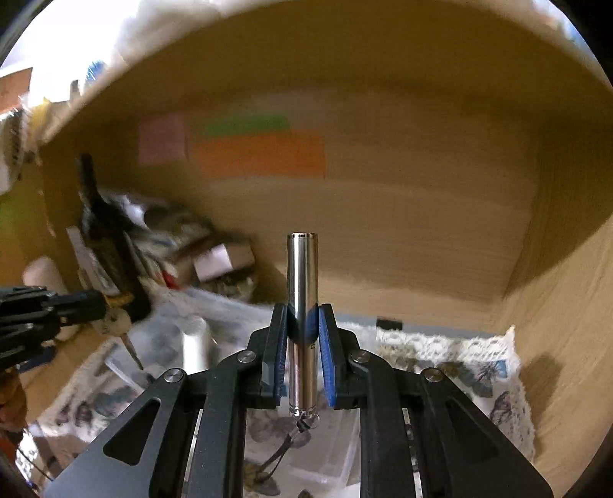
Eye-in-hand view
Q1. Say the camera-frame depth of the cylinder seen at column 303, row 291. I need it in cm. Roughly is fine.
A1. Approximately 11 cm.

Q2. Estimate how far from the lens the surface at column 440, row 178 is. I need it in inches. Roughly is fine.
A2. Approximately 10 in.

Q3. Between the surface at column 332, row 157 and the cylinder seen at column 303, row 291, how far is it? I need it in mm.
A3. Approximately 229 mm.

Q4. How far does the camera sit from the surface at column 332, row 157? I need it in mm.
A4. Approximately 288 mm.

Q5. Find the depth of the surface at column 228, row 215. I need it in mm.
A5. Approximately 380 mm.

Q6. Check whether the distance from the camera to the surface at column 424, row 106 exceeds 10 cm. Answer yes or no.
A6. Yes.

